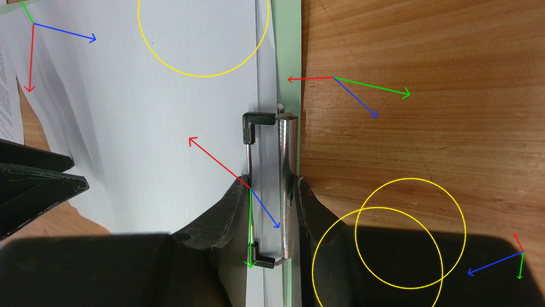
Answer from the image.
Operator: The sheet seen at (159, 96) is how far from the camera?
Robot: 18.3 cm
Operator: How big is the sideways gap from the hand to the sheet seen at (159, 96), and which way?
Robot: 7.3 cm to the left
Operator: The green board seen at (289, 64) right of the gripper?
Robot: Yes
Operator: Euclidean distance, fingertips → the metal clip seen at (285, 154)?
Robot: 2.1 cm
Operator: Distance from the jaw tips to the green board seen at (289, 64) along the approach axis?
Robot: 3.4 cm
